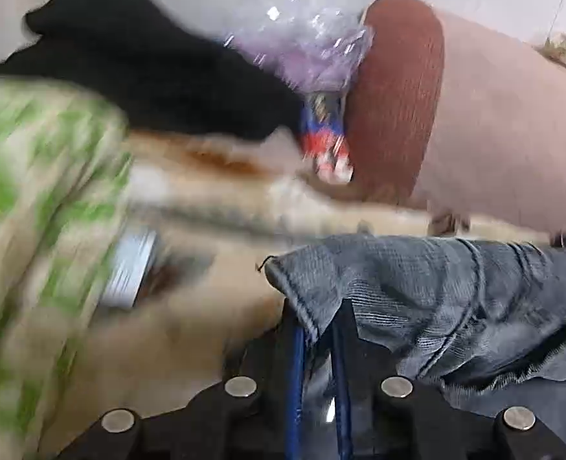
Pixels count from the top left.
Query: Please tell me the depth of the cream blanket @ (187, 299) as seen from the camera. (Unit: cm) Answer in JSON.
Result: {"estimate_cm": 29.2}
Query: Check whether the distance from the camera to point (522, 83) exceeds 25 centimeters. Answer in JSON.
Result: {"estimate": true}
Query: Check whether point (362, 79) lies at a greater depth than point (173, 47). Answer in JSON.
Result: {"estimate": true}
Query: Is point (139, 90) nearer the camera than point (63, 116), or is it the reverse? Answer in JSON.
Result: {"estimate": "point (63, 116)"}
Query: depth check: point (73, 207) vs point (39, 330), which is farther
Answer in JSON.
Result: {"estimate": "point (73, 207)"}
